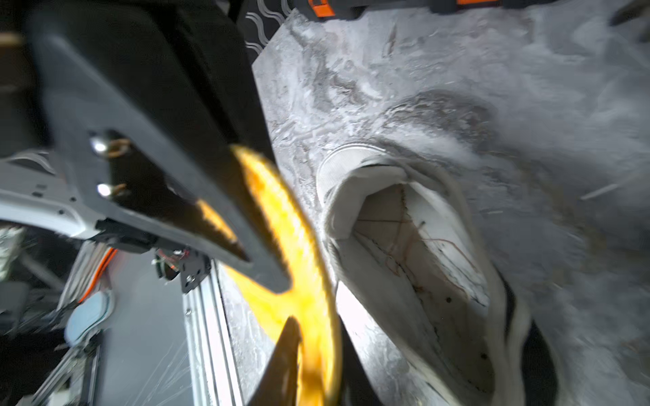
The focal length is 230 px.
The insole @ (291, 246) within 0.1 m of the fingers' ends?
Yep
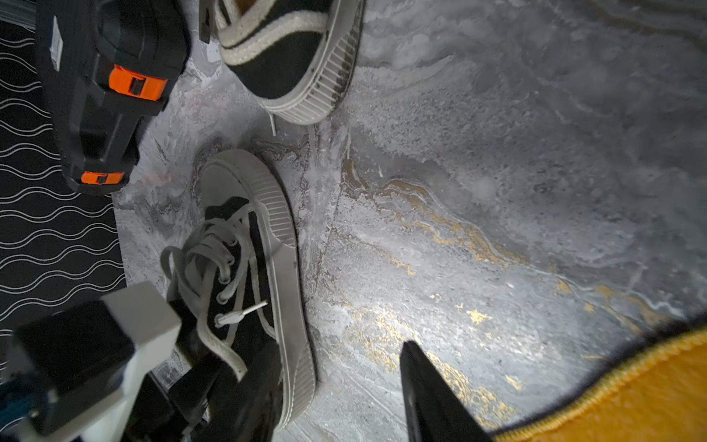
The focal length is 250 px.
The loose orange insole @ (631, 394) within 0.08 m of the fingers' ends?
Nope
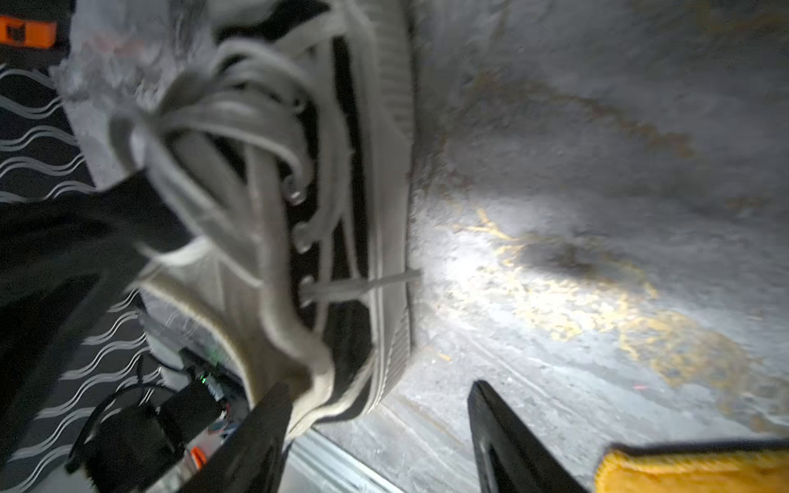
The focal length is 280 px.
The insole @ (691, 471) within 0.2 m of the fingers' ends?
Yep
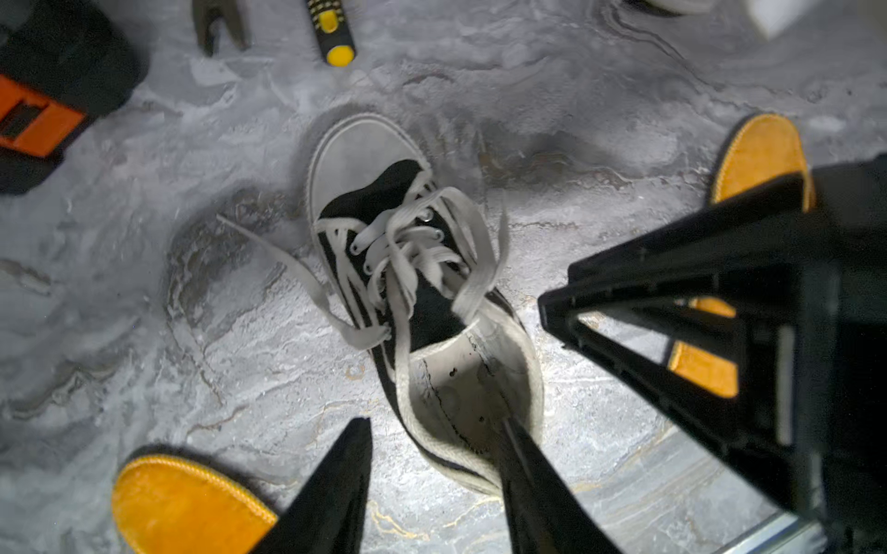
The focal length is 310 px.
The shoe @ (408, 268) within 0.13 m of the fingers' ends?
Yep
